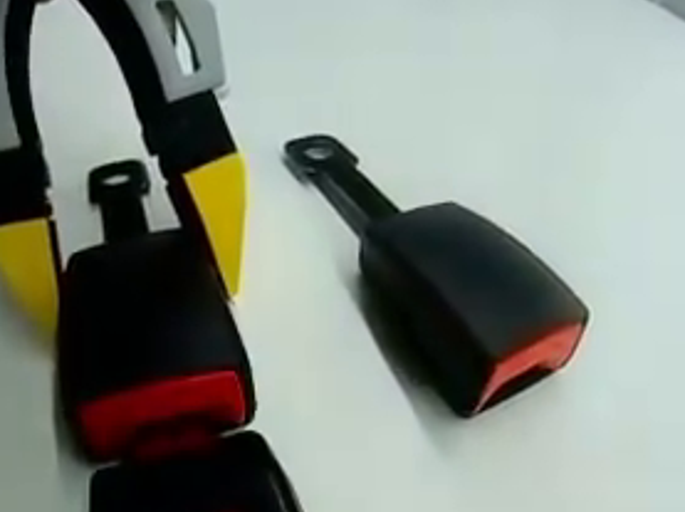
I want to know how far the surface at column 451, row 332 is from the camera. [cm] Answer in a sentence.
It's 14.8 centimetres away.
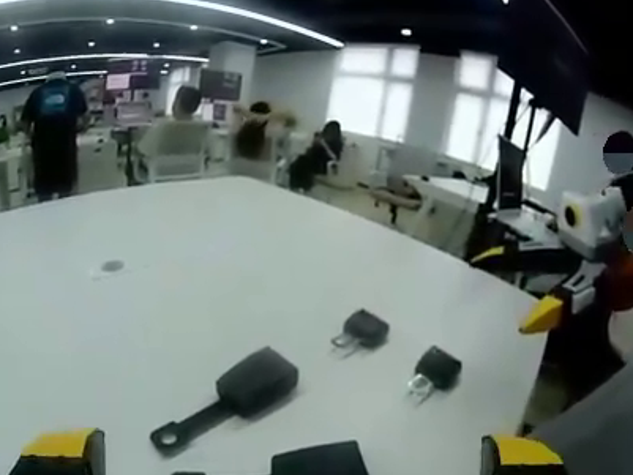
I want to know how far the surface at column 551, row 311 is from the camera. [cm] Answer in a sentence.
It's 27.2 centimetres away.
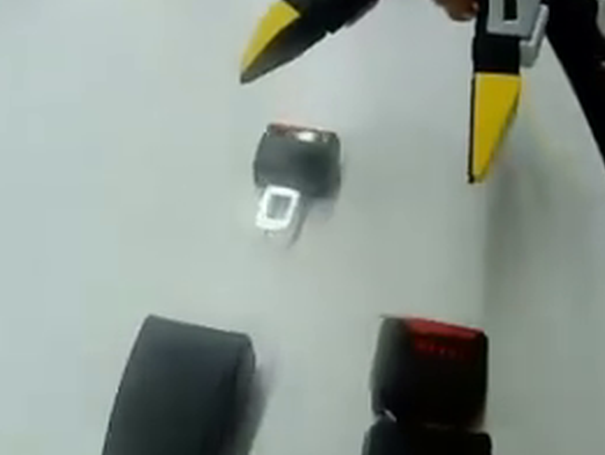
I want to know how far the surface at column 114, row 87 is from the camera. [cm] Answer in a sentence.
It's 41.7 centimetres away.
